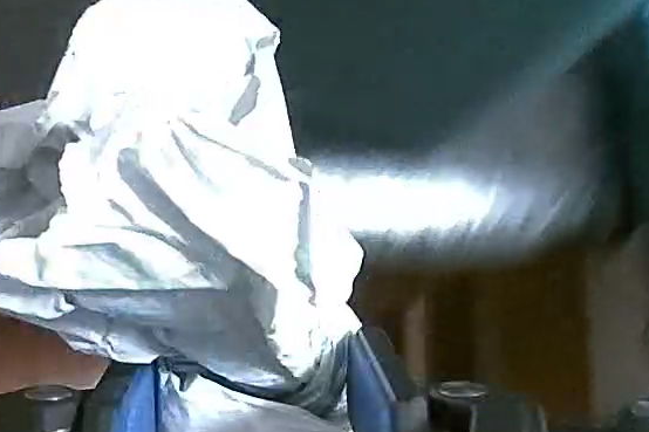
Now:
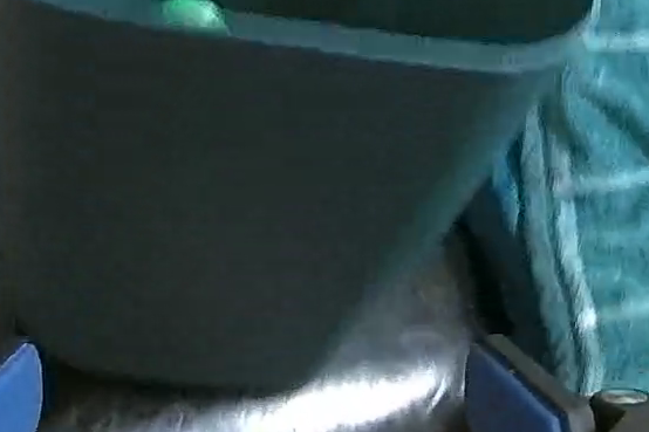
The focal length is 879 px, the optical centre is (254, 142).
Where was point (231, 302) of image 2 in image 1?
[418, 8]
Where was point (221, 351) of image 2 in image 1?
[369, 80]
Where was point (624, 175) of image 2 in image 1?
out of view
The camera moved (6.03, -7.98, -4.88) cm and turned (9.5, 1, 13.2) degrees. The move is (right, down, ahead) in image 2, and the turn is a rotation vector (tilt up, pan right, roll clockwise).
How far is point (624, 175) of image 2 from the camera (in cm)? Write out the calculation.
In image 1: out of view, so can't triangulate
Estimated depth ≈ 51.6 cm
